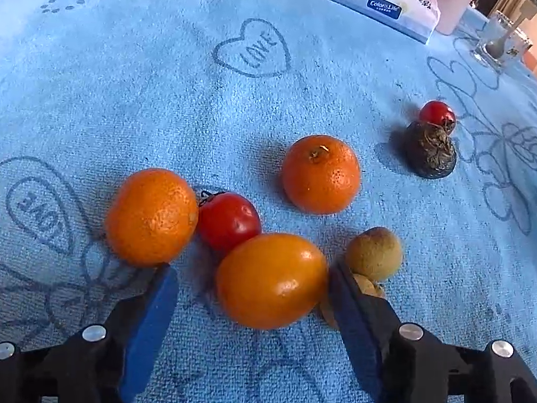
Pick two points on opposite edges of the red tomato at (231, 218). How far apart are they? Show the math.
True span ≈ 2.5 cm
Edges: (200, 238), (252, 205)
Span in the image = √((252 - 200)² + (238 - 205)²) = 62 px
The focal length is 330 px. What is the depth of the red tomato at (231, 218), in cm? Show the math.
Depth = focal length · true span / span in the image = 330 · 2.5 / 62 = 13.3 cm
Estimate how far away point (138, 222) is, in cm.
10.6
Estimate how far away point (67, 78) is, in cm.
18.1
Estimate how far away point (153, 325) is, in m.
0.09
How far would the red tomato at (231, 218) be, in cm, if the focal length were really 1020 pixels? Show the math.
Depth = focal length · true span / span in the image = 1020 · 2.5 / 62 = 41.1 cm
